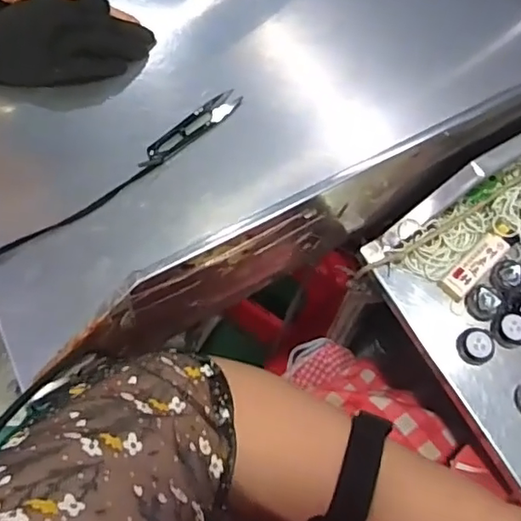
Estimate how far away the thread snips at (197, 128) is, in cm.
51.8
